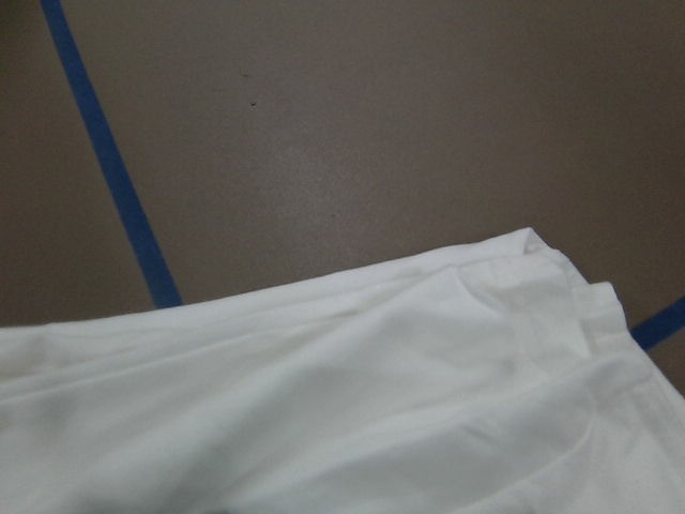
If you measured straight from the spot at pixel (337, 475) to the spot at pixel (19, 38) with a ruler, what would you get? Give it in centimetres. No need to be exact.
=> That's roughly 29 cm.
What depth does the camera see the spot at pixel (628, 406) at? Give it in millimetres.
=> Roughly 182 mm.
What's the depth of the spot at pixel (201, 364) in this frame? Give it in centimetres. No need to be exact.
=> That's 18 cm.
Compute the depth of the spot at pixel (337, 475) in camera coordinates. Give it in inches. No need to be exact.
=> 6 in.
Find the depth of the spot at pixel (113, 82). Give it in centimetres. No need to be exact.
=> The camera is 26 cm from the spot at pixel (113, 82).
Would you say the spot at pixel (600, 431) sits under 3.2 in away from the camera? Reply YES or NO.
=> NO.
